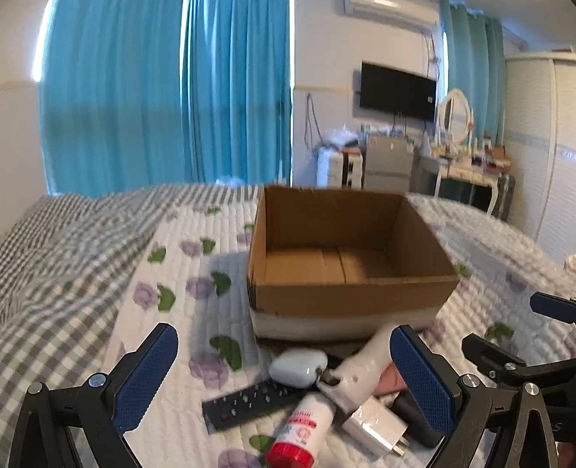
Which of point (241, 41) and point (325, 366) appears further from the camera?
point (241, 41)

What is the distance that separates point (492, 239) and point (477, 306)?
7.89 inches

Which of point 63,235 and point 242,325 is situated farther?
point 63,235

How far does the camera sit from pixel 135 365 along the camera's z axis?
0.066 m

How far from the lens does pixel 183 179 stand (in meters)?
2.099

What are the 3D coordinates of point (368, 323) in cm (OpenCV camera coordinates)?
(8.3, 9.0, 24.1)

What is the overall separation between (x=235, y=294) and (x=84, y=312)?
19.7 centimetres

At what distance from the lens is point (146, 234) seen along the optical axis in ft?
1.259

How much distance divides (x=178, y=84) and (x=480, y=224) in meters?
2.261

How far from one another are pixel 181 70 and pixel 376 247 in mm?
2261

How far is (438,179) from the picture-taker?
5.787 ft

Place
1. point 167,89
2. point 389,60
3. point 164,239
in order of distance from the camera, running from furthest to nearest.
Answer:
point 389,60 > point 167,89 > point 164,239

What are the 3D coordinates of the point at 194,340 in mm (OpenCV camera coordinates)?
(-103, 117, 252)

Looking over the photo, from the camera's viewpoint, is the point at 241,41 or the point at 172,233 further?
the point at 241,41

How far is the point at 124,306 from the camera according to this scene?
0.221 metres

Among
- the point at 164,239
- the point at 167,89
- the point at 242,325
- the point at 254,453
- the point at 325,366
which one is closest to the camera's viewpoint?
the point at 254,453

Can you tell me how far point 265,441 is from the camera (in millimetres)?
165

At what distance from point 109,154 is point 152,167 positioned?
1.506 ft

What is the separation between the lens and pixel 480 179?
173.5 cm

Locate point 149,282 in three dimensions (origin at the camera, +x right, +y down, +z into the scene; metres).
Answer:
(-0.176, 0.059, 0.288)

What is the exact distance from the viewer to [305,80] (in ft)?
6.316

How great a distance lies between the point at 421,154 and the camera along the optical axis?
2.007 metres

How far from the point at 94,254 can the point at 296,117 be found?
210.1 centimetres
